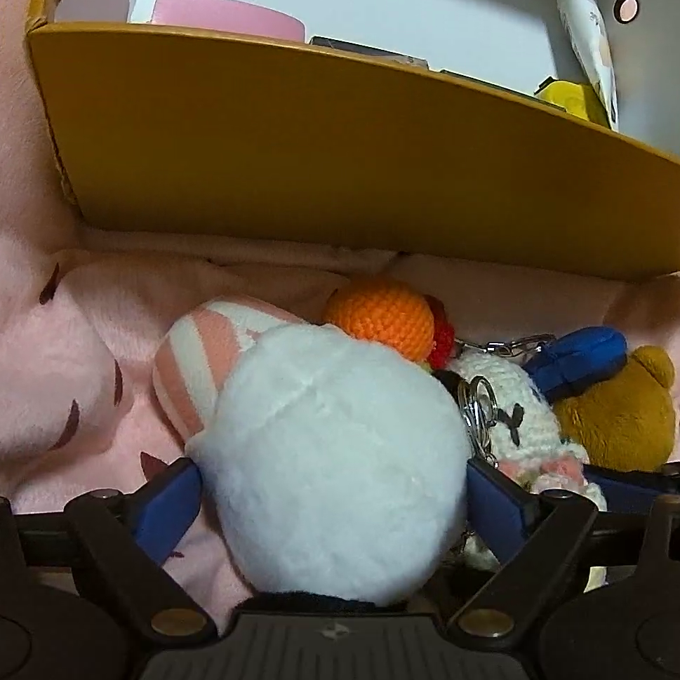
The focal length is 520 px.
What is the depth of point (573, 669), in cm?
4.8
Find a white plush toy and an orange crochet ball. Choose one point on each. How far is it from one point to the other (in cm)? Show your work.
White plush toy: at (339, 467), depth ~ 11.3 cm
Orange crochet ball: at (381, 316), depth ~ 17.6 cm
Difference across the image ~ 3.9 cm
Depth difference = 17.6 - 11.3 = 6.3 cm
Distance = sqrt(difference across the image**2 + depth difference**2) = sqrt(3.9**2 + 6.3**2) = 7.4 cm
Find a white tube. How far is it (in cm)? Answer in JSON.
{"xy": [591, 45], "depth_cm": 24.5}
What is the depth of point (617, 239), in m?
0.195
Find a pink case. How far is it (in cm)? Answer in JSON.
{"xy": [227, 17], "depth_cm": 18.5}
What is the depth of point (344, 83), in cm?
10.4
